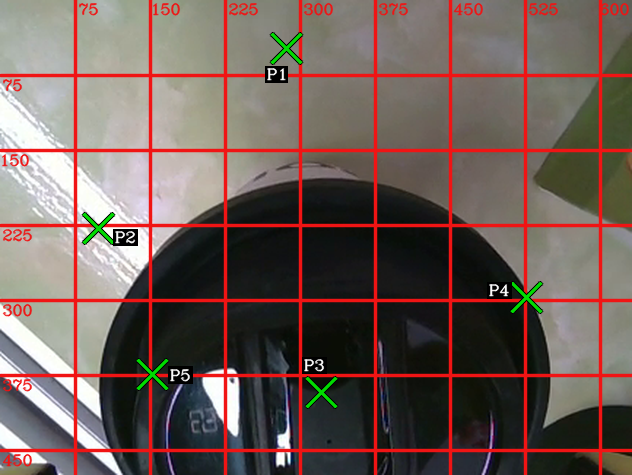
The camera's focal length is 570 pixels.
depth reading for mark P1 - 197 mm.
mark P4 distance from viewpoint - 106 mm.
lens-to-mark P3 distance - 96 mm.
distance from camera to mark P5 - 94 mm.
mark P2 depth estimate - 211 mm.
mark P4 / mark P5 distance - 69 mm.
